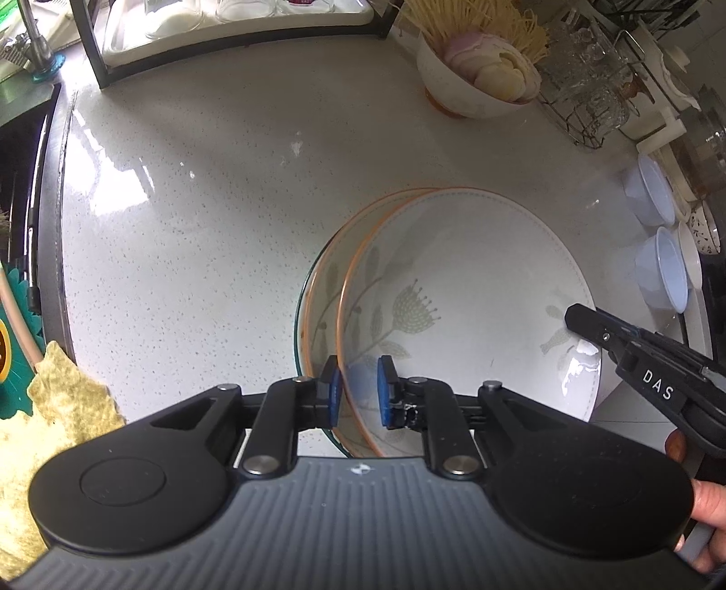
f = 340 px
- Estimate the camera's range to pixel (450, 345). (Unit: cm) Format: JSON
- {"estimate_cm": 20.8}
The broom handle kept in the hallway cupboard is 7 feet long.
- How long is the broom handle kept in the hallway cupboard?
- The broom handle is 7 feet long.
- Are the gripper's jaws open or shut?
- The gripper's jaws are open.
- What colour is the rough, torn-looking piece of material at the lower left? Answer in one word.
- Yellow
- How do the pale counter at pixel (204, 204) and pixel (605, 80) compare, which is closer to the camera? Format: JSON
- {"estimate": "pale counter at pixel (204, 204)"}
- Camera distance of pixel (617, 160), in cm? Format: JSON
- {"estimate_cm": 40.6}
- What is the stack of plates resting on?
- The stack of plates is resting on the speckled counter.
